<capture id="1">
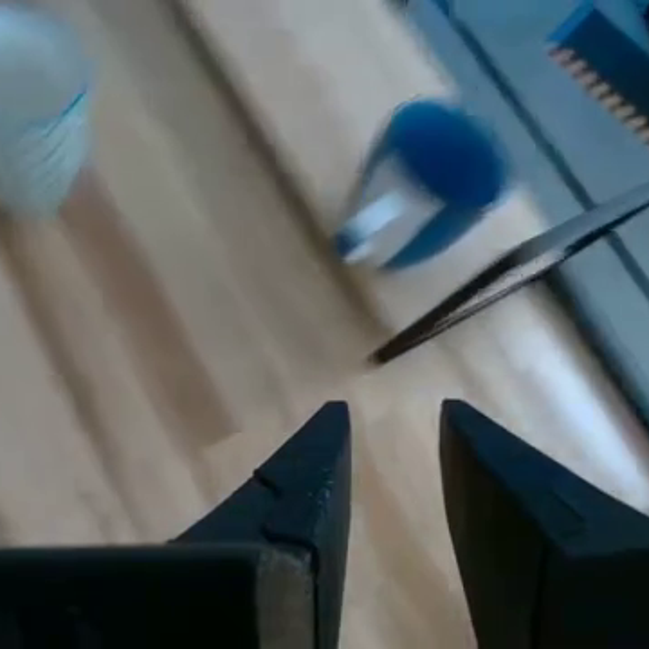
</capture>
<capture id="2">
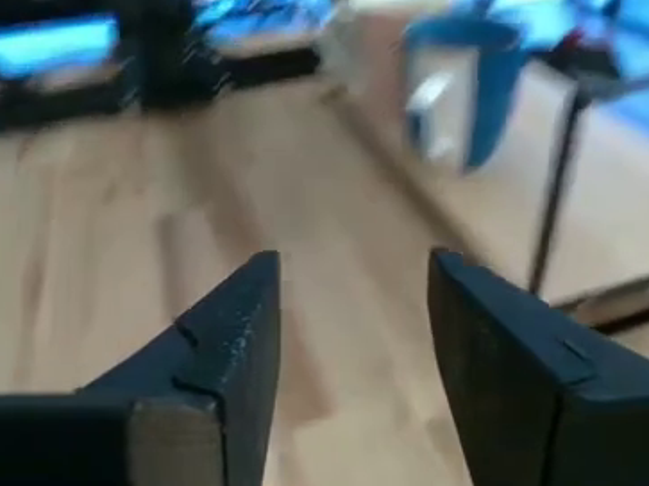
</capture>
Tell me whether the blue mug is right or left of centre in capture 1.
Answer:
Right.
